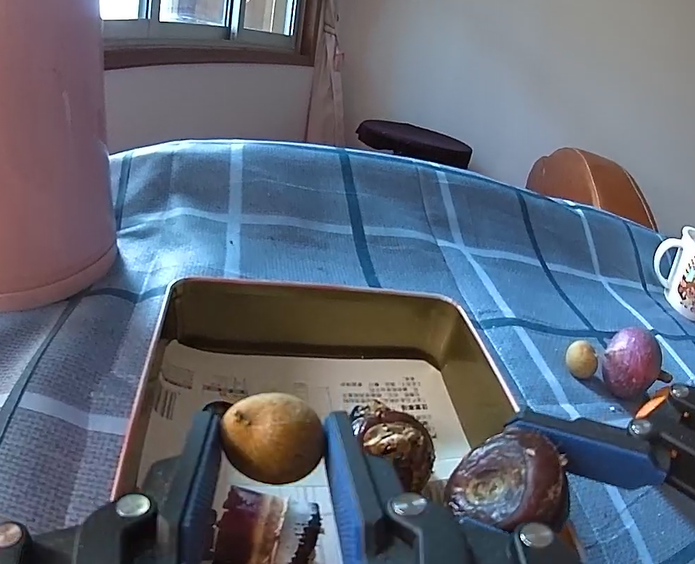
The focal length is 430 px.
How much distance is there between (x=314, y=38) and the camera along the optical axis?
2095 millimetres

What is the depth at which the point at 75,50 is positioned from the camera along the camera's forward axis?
0.189 m

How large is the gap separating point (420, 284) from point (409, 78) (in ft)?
7.723

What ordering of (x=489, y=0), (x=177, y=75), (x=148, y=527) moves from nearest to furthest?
(x=148, y=527) < (x=177, y=75) < (x=489, y=0)

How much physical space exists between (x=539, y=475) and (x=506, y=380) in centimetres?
15.7

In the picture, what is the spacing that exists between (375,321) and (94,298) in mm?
172

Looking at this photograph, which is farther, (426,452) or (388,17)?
(388,17)

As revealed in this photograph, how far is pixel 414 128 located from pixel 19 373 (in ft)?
7.619

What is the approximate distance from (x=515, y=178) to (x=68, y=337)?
2577mm

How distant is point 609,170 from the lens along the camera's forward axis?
134.4cm

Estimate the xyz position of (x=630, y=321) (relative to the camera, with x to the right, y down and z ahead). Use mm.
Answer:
(299, 33, 375)

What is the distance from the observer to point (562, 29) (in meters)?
1.910

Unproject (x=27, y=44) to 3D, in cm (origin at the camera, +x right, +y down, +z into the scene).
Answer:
(-16.3, -13.7, 15.7)

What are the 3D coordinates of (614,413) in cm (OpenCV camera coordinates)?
(18.9, 8.3, 24.3)

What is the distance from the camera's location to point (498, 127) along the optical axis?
7.542 feet

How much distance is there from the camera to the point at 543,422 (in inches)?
4.74

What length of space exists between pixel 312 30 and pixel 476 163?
120.0 centimetres

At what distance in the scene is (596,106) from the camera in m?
2.037

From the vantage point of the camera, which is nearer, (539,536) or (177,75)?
(539,536)

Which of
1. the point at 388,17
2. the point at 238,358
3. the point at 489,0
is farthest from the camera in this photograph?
the point at 388,17

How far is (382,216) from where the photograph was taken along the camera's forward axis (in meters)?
0.378

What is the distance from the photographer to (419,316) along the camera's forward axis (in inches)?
9.03
